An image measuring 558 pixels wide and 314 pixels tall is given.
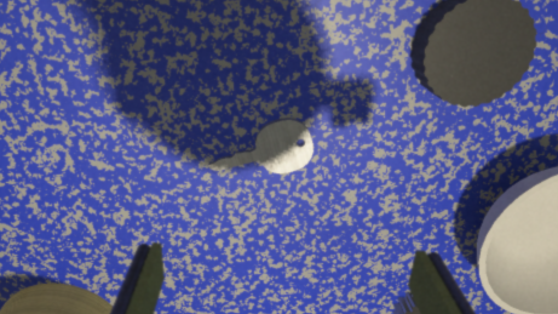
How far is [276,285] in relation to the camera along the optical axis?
0.761ft

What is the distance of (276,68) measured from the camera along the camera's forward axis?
18.3 centimetres

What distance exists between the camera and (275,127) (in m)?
0.190

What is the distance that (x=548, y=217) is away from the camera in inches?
8.73

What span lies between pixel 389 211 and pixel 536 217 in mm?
74

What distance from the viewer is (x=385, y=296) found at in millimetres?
241

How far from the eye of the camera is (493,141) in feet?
0.675

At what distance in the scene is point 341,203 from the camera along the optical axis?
0.213m

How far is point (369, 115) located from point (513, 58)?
0.060 metres

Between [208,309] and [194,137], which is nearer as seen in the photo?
[194,137]

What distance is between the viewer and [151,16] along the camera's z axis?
0.169m

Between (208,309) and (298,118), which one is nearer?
(298,118)

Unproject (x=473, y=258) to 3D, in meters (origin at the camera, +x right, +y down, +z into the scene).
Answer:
(0.104, 0.055, 0.234)

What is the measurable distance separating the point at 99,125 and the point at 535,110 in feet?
0.655

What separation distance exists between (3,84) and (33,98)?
0.044ft

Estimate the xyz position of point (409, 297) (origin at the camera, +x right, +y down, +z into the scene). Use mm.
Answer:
(71, 77, 237)

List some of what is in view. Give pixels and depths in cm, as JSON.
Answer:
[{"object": "key", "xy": [274, 148], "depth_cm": 19.4}, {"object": "cap", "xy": [473, 47], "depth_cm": 17.1}]
